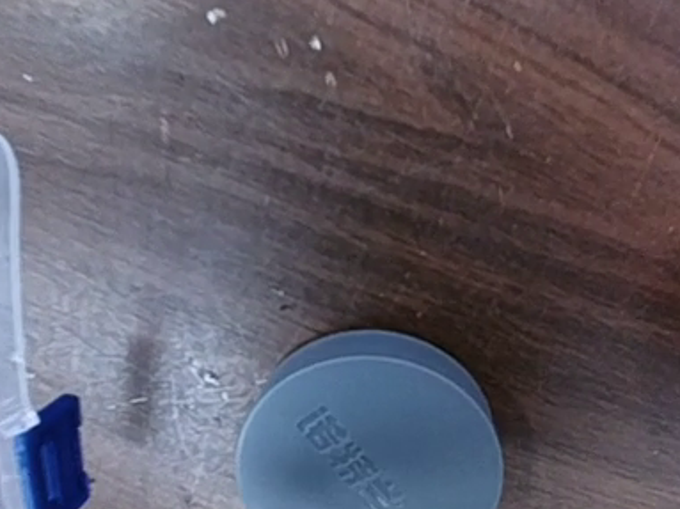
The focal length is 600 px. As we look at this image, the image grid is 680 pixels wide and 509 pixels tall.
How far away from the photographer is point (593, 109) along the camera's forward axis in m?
0.110

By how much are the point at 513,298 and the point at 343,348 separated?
0.119 ft

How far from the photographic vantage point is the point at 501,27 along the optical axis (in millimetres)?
110

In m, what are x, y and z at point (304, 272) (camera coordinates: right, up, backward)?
(-0.007, -0.004, -0.121)

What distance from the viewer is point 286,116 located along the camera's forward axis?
116 millimetres

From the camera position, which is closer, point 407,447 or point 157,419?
point 407,447

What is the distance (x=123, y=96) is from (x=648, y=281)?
0.383ft

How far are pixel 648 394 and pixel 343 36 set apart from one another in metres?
0.100

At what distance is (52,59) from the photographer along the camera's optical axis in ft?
0.387

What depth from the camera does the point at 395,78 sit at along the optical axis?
0.371 ft

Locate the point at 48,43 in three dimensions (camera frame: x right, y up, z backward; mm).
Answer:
(-65, 46, -118)

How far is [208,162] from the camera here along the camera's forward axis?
0.119 m

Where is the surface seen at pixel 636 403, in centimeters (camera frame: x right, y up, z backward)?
(6.5, -3.4, -11.9)

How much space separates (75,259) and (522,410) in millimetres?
102

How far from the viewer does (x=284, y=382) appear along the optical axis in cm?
10.6

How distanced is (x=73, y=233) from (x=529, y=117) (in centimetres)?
9.9

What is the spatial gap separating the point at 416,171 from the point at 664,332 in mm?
64

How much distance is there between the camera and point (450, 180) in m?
0.115

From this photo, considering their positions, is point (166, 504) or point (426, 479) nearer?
point (426, 479)

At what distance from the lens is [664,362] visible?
0.117 m

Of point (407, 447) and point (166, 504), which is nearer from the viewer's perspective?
point (407, 447)
